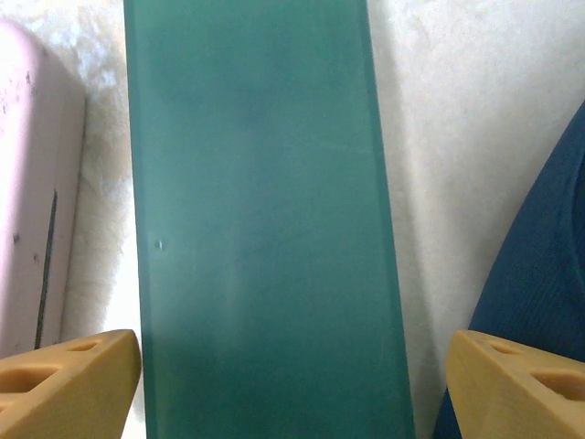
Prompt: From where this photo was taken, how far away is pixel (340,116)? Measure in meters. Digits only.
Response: 0.105

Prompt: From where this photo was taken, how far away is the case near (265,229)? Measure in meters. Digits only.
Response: 0.100

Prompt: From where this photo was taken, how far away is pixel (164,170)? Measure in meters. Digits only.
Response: 0.100

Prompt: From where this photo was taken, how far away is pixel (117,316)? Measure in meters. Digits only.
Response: 0.111

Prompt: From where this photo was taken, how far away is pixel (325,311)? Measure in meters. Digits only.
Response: 0.099

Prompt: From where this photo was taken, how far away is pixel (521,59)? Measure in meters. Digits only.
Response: 0.125

